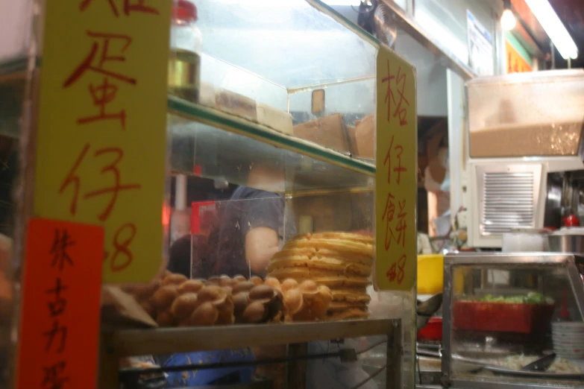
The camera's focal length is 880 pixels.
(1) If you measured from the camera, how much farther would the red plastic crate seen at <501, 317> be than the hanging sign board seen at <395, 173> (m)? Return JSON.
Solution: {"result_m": 0.64}
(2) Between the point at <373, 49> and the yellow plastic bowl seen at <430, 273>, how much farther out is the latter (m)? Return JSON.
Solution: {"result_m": 0.99}
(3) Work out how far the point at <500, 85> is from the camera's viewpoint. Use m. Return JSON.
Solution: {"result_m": 3.45}
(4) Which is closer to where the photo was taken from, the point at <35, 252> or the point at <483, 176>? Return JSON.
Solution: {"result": "point at <35, 252>"}
